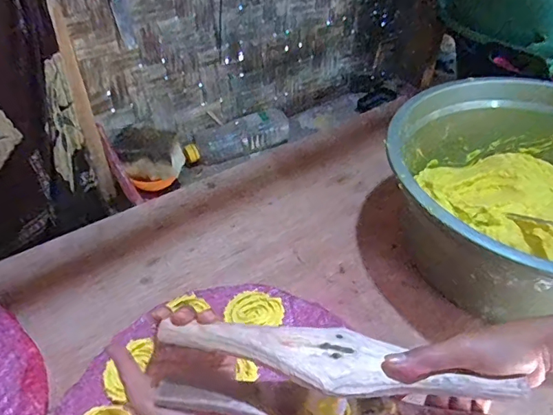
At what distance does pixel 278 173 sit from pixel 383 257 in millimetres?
263

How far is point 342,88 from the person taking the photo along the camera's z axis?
118.7 centimetres

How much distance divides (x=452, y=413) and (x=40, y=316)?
1.714ft

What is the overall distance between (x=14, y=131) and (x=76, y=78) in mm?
125

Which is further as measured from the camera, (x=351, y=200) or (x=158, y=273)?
(x=351, y=200)

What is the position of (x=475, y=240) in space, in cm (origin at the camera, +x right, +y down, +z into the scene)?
(22.0, 3.6, 50.0)

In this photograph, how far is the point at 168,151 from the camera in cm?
86.0

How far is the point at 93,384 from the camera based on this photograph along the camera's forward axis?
1.813 ft

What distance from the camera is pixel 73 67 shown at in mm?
701

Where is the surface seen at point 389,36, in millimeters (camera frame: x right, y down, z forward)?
(294, -443, 1194)

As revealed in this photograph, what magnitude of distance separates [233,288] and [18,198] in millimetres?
339

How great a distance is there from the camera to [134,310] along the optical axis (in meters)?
0.649

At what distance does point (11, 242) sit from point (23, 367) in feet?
0.815

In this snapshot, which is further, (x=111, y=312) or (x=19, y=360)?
(x=111, y=312)

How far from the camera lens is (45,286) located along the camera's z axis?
0.666m

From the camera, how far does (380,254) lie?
70.3 centimetres

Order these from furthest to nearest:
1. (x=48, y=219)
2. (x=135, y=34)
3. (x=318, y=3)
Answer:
(x=318, y=3) > (x=135, y=34) > (x=48, y=219)

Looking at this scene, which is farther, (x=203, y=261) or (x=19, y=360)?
(x=203, y=261)

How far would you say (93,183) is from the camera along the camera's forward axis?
74.8cm

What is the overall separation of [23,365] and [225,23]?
0.682 metres

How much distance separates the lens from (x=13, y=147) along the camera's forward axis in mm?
654

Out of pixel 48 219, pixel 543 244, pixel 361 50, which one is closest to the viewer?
pixel 543 244

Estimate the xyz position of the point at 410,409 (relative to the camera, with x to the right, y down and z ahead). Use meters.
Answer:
(0.120, 0.181, 0.407)
